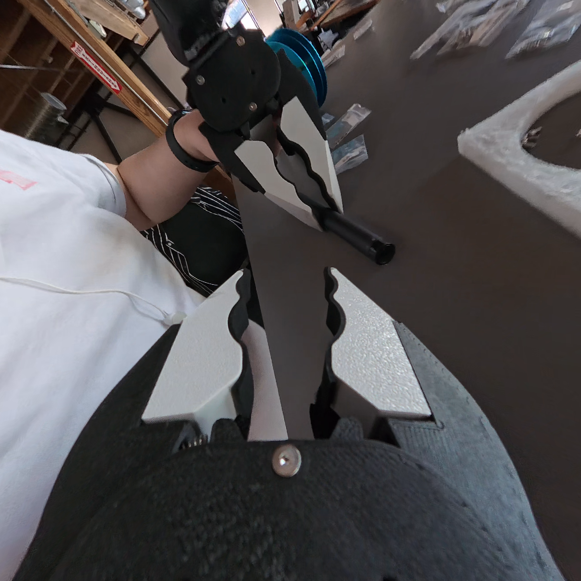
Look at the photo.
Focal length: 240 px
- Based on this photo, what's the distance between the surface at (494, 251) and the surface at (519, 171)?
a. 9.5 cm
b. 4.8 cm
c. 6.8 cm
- b
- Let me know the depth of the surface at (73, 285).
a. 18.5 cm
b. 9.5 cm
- a
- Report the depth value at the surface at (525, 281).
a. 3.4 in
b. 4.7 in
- b
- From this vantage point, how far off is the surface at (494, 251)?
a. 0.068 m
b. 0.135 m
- b
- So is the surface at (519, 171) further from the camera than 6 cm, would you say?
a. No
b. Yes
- b
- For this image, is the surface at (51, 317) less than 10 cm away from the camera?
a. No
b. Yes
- a
